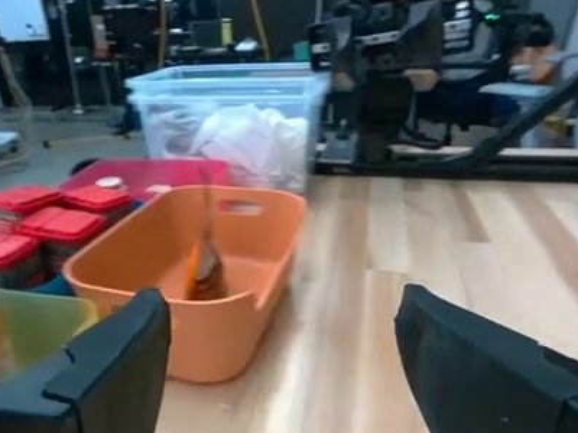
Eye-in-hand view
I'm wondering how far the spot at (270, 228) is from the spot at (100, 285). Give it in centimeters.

18.8 cm

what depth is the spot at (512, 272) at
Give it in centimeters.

51.4 cm

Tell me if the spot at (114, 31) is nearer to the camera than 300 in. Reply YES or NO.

YES

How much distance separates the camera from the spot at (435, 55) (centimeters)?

53.7 cm

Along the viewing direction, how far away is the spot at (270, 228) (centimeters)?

50.1 cm

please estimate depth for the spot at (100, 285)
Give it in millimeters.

385 mm

